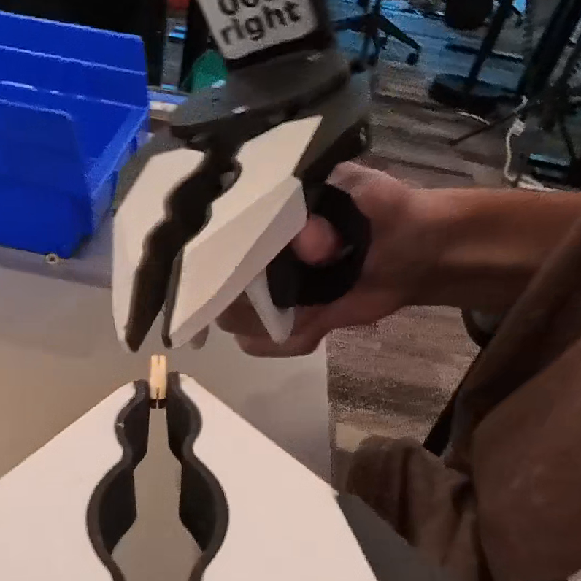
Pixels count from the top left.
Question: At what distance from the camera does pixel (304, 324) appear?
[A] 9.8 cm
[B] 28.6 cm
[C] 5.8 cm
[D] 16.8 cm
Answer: B

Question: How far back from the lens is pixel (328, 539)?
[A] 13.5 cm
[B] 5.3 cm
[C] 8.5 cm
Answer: C

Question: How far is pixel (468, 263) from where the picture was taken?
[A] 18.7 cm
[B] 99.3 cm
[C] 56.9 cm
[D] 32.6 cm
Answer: D

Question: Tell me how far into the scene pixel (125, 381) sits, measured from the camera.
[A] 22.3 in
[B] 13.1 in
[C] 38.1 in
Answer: B

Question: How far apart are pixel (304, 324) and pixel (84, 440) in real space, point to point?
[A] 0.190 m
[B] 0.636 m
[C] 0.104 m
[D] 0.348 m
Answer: A

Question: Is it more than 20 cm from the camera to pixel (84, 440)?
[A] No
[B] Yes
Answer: A

